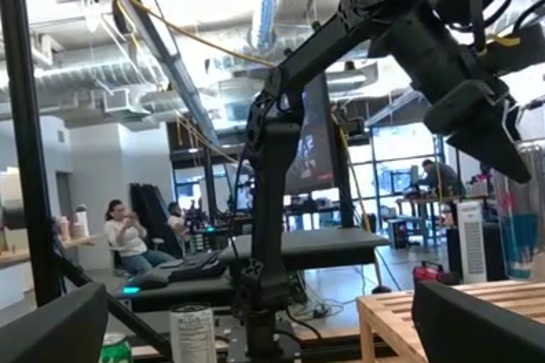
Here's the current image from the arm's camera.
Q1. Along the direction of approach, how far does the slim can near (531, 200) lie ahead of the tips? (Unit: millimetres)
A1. 307

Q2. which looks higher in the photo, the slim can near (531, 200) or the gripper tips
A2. the slim can near (531, 200)

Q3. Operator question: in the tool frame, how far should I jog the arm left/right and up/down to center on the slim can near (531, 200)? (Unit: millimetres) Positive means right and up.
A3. 280, -73

